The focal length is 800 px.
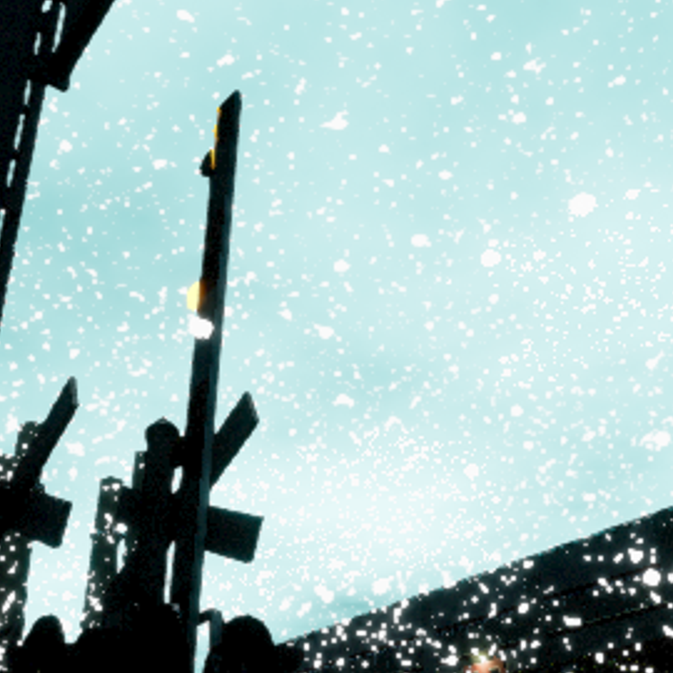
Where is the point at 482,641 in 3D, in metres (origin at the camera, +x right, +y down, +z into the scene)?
(8.03, 16.85, 41.06)

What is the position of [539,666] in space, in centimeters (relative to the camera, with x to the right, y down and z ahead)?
(1020, 1666, 3716)

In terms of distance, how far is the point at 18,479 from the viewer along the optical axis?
184 inches

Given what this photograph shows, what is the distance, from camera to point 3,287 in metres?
5.87

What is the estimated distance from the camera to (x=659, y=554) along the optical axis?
34079 millimetres

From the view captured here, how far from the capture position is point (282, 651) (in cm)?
417

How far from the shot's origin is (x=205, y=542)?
4638mm

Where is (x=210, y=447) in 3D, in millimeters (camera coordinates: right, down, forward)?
(-706, 688, 4707)

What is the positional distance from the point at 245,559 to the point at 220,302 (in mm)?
1707

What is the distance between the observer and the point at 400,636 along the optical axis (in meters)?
46.1

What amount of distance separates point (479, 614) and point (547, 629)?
190 inches

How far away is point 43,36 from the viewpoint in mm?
7403

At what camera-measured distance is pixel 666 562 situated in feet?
110

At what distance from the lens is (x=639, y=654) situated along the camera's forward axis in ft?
109
